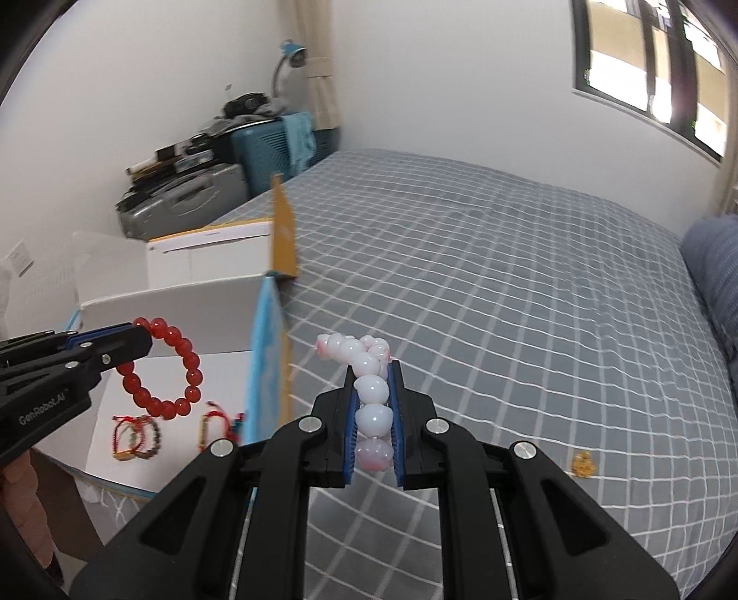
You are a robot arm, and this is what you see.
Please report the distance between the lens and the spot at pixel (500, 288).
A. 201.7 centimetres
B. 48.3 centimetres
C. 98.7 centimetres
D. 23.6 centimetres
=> B
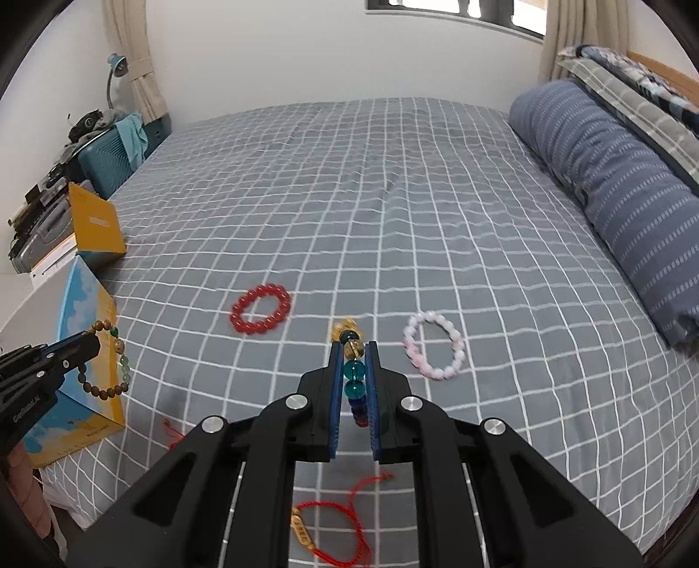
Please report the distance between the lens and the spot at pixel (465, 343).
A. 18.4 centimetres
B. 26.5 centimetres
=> B
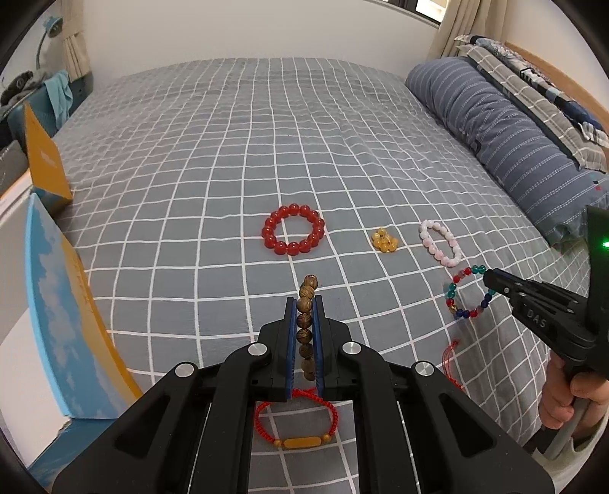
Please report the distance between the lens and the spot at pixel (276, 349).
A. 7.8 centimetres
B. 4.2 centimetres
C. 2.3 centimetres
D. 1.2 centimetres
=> A
